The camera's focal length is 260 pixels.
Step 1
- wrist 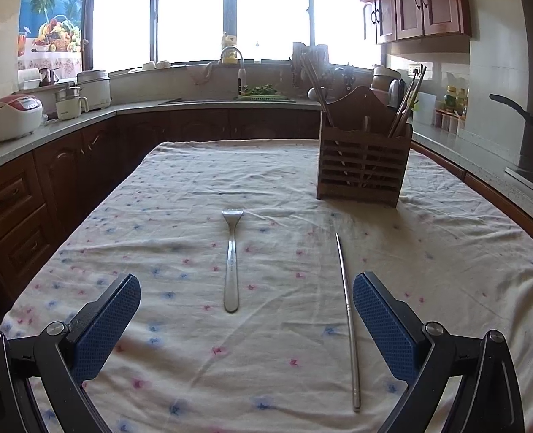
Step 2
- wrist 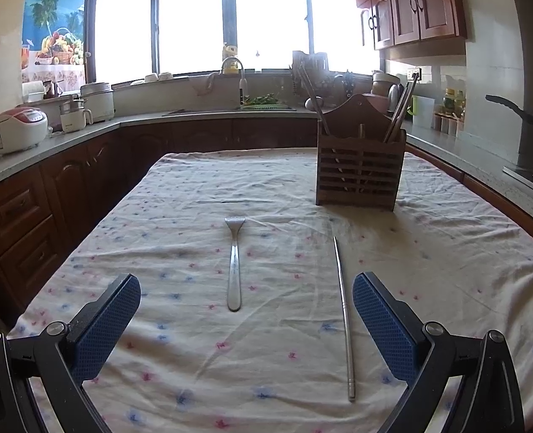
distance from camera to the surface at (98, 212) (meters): 1.191
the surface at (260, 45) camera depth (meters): 1.790
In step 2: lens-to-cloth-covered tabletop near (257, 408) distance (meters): 0.145
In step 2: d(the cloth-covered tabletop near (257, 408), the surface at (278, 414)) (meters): 0.015
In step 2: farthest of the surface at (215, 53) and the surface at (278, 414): surface at (215, 53)
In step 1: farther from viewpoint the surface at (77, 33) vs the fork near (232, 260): surface at (77, 33)
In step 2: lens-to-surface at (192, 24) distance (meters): 1.688
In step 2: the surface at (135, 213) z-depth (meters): 0.395
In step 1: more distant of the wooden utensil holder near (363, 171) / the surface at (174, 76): surface at (174, 76)
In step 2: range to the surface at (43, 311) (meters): 0.187
